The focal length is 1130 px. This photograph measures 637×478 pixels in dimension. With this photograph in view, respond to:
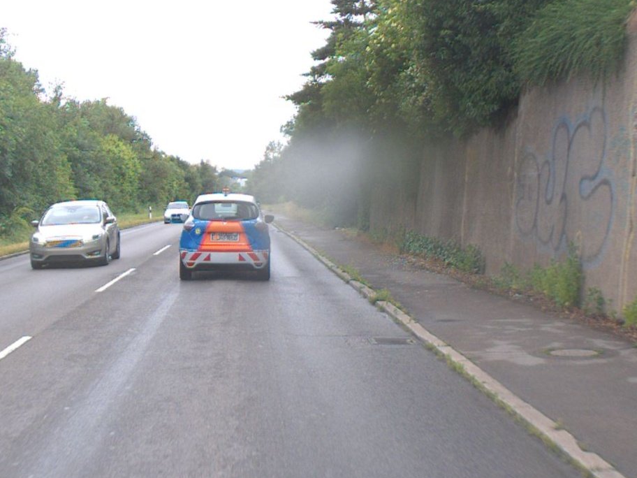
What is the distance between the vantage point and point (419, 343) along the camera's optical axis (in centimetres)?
1214

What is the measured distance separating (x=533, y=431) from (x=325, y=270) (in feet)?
54.5

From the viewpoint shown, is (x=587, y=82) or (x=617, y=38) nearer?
(x=617, y=38)

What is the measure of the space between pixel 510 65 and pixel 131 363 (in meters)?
9.83

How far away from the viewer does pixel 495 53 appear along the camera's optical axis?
59.0 feet

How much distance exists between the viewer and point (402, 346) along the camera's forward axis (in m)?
11.7

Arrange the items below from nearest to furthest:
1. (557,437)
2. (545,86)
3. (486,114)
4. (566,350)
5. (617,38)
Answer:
(557,437), (566,350), (617,38), (545,86), (486,114)

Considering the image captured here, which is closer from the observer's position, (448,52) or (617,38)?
(617,38)

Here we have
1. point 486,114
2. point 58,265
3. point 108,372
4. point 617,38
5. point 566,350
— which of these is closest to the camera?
point 108,372

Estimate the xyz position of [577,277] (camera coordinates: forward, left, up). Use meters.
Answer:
(14.06, -3.18, -0.44)

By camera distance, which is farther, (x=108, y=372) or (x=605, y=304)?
(x=605, y=304)

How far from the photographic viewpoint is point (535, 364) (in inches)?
399

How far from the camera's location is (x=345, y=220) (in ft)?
163

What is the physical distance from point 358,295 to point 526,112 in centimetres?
373

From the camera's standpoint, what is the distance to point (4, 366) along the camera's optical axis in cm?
995

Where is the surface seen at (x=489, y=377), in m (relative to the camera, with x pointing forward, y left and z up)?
(9.44, -1.41, -1.09)

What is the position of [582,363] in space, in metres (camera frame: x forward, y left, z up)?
(10.09, -2.32, -1.04)

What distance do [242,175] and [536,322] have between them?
318 inches

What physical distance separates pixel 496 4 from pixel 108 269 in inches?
419

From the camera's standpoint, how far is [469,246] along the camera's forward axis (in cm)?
2031

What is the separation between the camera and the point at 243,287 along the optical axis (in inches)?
756

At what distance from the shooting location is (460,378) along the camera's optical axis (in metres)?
9.76

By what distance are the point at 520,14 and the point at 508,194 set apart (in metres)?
3.10
